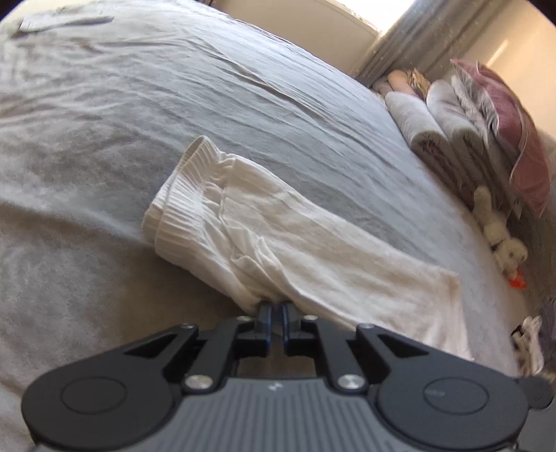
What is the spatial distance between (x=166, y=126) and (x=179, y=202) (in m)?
0.139

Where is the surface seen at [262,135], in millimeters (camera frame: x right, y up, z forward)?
(-15, 134, 299)

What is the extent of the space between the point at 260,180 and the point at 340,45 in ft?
8.141

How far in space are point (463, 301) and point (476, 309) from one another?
6.8 centimetres

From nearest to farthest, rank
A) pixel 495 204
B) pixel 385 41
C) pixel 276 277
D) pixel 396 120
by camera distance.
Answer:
pixel 276 277
pixel 495 204
pixel 396 120
pixel 385 41

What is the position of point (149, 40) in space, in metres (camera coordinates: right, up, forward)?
(-0.252, 0.410, 0.353)

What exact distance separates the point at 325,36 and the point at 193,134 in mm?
2415

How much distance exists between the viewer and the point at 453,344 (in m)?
0.238

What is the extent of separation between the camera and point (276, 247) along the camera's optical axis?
6.68 inches

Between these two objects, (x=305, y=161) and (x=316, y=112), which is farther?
(x=316, y=112)

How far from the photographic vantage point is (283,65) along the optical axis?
62.4 centimetres

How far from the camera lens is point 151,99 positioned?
0.773ft

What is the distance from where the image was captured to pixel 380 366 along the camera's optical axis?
0.225ft

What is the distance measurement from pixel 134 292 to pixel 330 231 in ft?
0.497

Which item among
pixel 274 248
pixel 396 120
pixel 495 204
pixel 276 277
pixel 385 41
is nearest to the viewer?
pixel 276 277

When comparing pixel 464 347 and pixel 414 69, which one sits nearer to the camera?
pixel 464 347

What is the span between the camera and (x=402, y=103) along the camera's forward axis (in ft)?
3.002

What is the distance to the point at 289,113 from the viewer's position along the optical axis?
390 millimetres

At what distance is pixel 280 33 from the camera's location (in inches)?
70.44

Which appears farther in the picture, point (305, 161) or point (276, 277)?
point (305, 161)

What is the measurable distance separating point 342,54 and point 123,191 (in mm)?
2525

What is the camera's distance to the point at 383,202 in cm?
36.1

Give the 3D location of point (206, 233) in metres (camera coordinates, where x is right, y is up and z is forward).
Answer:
(-0.038, 0.006, 0.144)
